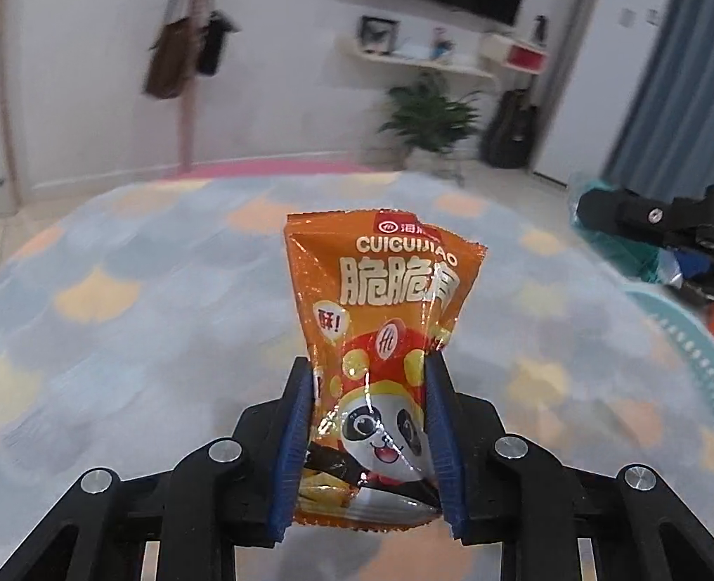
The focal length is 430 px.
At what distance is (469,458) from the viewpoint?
0.257 ft

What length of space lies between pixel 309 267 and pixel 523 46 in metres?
2.427

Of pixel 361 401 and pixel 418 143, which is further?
pixel 418 143

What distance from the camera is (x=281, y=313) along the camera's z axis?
0.280m

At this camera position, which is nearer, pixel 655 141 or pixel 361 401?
pixel 361 401

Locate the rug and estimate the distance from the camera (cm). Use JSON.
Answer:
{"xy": [146, 359], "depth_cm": 23.0}

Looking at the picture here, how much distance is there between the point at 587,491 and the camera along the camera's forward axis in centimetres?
6.7

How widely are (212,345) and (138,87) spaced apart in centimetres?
150.6

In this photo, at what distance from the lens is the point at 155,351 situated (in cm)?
23.5

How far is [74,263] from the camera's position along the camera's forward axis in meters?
0.263

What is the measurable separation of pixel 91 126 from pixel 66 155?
15.3 centimetres

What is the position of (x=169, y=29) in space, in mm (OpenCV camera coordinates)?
(-568, -763, 1028)

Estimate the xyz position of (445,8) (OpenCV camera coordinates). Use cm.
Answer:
(41.8, -135.2, 173.1)

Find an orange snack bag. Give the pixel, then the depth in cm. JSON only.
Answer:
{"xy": [374, 352], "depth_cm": 11.4}

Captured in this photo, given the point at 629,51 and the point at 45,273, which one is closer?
the point at 45,273

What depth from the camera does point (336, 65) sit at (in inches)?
66.73

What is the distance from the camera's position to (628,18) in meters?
1.772

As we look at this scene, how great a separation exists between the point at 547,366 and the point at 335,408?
232 millimetres

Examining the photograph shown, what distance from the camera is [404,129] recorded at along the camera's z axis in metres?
1.954
